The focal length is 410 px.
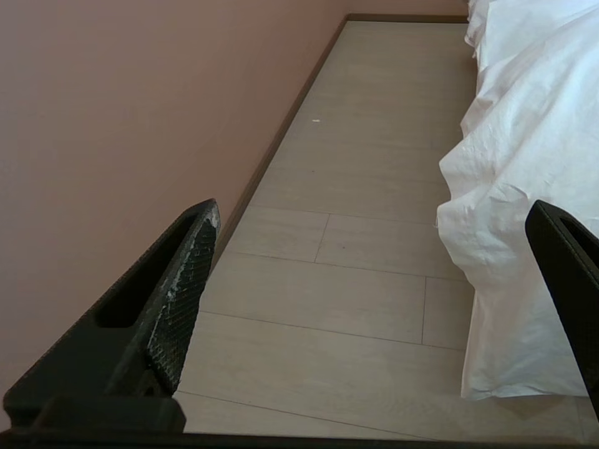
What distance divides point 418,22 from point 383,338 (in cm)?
194.9

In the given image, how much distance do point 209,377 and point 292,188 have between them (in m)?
0.616

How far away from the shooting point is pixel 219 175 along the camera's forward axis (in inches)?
42.37

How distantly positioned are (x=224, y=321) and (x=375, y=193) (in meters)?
0.576

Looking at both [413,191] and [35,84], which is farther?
[413,191]

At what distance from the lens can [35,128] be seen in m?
0.567

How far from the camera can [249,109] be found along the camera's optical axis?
1204mm

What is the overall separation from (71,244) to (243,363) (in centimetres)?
41.5

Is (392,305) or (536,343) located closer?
(536,343)

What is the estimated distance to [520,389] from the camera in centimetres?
53.7

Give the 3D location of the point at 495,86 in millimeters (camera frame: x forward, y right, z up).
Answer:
(535, 272, 191)

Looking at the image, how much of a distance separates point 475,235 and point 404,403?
17.78 inches

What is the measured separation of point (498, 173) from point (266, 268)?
27.36 inches

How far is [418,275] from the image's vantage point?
3.216 ft

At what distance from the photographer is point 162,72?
31.87 inches

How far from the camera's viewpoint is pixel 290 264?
1047mm

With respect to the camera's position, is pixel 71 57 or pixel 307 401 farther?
pixel 307 401

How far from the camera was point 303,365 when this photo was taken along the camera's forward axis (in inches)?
33.41

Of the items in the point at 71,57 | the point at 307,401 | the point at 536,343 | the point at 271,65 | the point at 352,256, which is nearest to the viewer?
the point at 536,343

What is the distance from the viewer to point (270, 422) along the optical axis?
778 millimetres

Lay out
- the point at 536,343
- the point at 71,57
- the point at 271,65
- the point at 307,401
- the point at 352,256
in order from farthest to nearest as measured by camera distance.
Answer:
the point at 271,65 → the point at 352,256 → the point at 307,401 → the point at 71,57 → the point at 536,343

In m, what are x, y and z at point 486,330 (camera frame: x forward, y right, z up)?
(0.524, 0.256, -0.145)

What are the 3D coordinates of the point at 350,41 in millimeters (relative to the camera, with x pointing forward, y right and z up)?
(2053, 271, 934)
